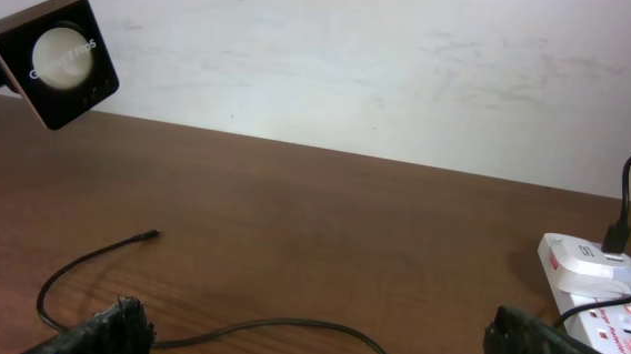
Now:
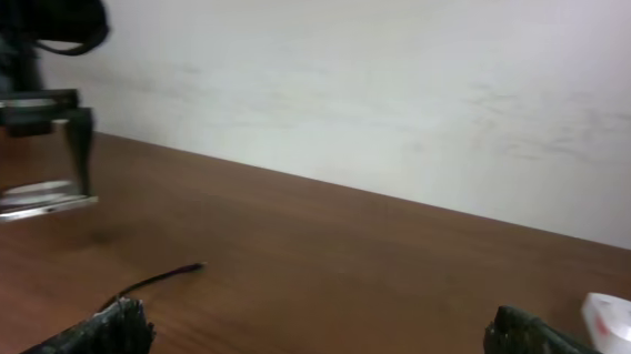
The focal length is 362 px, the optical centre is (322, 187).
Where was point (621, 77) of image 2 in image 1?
[575, 20]
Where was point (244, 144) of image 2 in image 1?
[200, 107]
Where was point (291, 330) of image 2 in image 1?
[255, 289]
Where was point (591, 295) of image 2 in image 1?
[545, 236]
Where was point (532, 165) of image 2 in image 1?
[491, 115]
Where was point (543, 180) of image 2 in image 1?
[502, 129]
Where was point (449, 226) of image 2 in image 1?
[412, 180]
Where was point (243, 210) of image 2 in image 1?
[202, 174]
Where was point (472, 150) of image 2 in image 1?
[433, 102]
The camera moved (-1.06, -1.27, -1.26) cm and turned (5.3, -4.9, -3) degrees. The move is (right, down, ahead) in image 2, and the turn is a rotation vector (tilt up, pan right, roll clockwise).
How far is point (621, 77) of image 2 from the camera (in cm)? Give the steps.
In image 1: (575, 20)
Lens distortion: small
Without the rotation = (575, 20) rotated by (-5.3, 4.9, 3) degrees = (621, 64)
Shift in y = 64 − 77 = -13 px
Pixels from centre = 64 − 187 = -123 px
Depth = (focal length × move down − pixels from centre × move ahead) / shift = (362 × (-1.27) − (-123) × (-1.26)) / (-13) = (-459.74 − 154.98) / (-13) = -614.72 / (-13) = 47.3 cm
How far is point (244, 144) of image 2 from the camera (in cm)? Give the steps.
In image 1: (200, 107)
Lens distortion: small
Without the rotation = (200, 107) rotated by (-5.3, 4.9, 3) degrees = (239, 138)
Shift in y = 138 − 144 = -6 px, too small to triangulate
Depth by eye ≈ 72.3 cm
